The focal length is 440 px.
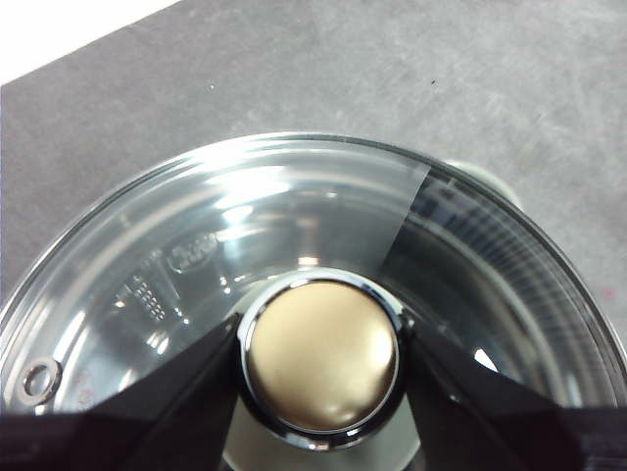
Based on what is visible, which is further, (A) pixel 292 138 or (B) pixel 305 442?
(A) pixel 292 138

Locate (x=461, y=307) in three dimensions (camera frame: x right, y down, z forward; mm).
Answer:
(67, 34, 211)

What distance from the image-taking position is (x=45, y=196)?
37.2cm

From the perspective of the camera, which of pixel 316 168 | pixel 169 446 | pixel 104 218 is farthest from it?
pixel 316 168

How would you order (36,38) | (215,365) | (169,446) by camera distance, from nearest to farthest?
(169,446) < (215,365) < (36,38)

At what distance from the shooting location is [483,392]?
0.085 metres

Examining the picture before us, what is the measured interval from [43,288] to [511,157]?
0.387m

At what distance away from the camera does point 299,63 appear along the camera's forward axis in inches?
18.55

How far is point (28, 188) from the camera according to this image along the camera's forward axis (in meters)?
0.375

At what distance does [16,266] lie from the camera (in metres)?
0.340

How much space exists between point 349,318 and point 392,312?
1.4cm

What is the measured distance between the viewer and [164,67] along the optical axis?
0.457 m

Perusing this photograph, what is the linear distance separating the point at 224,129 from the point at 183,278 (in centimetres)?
24.3

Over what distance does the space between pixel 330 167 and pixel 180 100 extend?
0.274 metres

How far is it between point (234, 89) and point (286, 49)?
0.270ft

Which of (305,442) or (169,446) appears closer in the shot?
(169,446)

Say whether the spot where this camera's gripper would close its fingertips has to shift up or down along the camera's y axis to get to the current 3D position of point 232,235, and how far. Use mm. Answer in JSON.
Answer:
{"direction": "up", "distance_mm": 28}

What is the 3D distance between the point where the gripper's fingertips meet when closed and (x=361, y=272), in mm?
96

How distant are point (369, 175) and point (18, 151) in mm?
344

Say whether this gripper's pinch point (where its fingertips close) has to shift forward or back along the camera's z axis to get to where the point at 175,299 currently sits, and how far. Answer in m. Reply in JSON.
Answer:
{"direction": "forward", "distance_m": 0.075}

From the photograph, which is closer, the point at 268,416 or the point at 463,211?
the point at 268,416

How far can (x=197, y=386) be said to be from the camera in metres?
0.089

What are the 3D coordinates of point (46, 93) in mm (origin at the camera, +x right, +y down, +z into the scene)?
(-265, -138, 431)

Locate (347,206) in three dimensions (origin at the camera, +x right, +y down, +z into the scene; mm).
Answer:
(13, -15, 220)

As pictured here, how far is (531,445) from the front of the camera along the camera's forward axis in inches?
2.44

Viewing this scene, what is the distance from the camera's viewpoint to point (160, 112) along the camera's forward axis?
0.424 m

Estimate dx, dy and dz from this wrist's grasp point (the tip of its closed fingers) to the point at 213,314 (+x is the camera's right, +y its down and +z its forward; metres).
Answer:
(-0.052, 0.011, 0.081)
